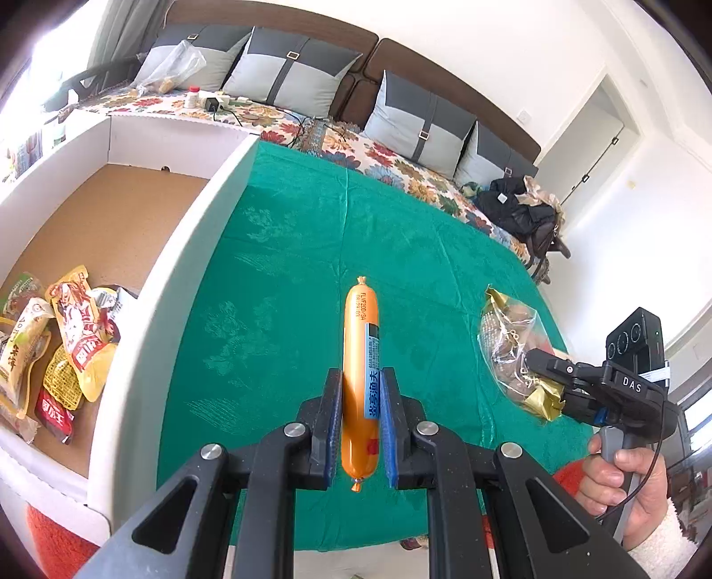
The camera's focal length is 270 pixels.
**Which is the more distant of pixel (580, 299) and pixel (257, 479)?**
pixel (580, 299)

**Depth estimate for pixel (354, 386), please. (Unit: m)**
0.112 m

**What's the distance to pixel (152, 328) from the camera position (m)?**
0.136 m

**Need the closer of pixel (480, 476) and pixel (209, 295) to the camera.**
pixel (480, 476)

**How far into the scene is pixel (491, 322), counting from the camera (m)?**
0.241 m

